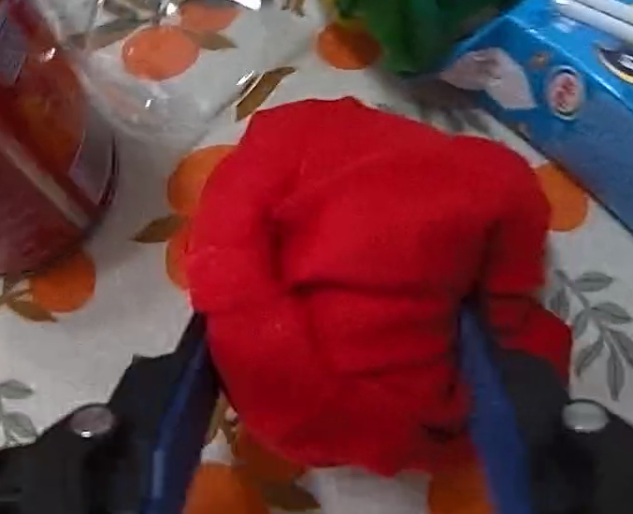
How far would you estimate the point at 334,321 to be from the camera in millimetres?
99

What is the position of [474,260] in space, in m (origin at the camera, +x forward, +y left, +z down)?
(0.102, -0.029, 0.001)

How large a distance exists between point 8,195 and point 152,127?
0.195 feet

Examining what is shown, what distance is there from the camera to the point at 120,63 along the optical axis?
0.576 feet

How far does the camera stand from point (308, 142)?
0.11m

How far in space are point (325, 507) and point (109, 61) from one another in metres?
0.15

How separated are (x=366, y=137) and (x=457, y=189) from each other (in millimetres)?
20

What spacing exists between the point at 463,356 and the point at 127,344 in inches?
3.44

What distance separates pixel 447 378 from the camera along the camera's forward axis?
106mm

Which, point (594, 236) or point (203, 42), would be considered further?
point (203, 42)

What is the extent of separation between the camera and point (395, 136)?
4.14 inches

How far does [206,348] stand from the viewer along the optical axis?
103 millimetres

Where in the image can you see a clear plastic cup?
(168, 11)

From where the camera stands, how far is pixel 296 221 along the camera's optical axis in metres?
0.10

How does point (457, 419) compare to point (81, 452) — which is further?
point (457, 419)

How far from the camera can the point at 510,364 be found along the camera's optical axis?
0.09 meters

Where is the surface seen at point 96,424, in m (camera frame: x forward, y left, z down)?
(0.079, 0.032, 0.026)

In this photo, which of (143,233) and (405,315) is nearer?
(405,315)
